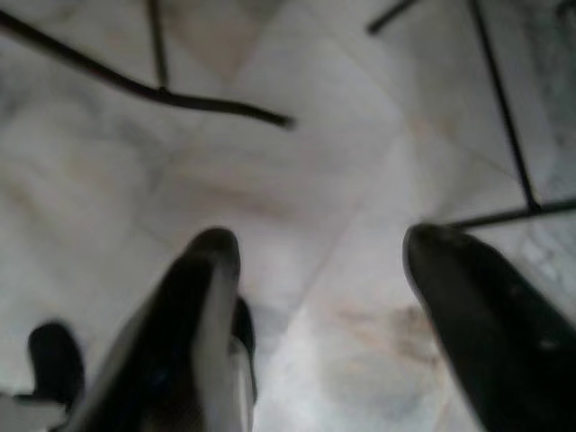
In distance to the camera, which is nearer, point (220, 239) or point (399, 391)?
point (220, 239)

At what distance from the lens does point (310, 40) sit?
0.735 m

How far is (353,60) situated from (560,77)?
527 mm

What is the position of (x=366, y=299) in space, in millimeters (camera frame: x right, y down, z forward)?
(141, 158, 656)

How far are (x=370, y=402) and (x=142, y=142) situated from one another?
614mm

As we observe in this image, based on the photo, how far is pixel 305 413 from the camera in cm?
62.4

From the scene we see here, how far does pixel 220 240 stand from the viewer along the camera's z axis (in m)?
0.089

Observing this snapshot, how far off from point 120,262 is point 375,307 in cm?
45.8

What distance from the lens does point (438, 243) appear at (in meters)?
0.085

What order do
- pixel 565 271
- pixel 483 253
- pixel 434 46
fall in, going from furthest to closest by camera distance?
1. pixel 434 46
2. pixel 565 271
3. pixel 483 253

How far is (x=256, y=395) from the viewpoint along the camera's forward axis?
2.033 ft

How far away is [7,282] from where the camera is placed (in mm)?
604

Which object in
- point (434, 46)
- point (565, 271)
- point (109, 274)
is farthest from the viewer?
point (434, 46)

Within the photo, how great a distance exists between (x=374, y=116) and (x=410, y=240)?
652 mm

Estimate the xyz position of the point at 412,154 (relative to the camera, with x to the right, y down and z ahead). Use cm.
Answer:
(24.1, -11.2, 70.3)

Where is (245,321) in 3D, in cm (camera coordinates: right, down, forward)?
(-7.6, 19.2, 63.2)

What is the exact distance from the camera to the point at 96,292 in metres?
0.615

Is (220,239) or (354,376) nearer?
(220,239)

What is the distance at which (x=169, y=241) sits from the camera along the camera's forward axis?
24.97 inches

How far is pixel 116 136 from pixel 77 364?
38.2 cm

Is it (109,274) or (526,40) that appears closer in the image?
(109,274)

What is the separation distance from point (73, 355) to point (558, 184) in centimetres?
95.1

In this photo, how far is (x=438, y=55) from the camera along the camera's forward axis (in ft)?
2.609
